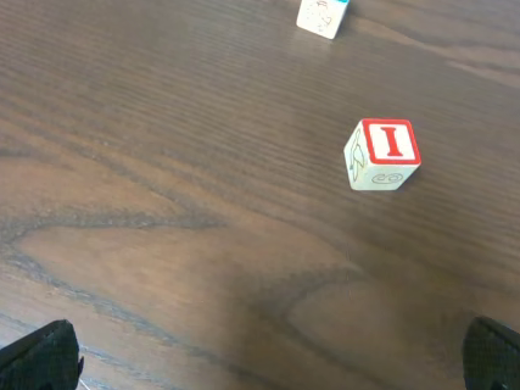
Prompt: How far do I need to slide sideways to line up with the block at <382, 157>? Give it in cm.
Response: Something like 6 cm right.

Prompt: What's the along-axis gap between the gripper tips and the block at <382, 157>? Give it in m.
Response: It's 0.13 m.

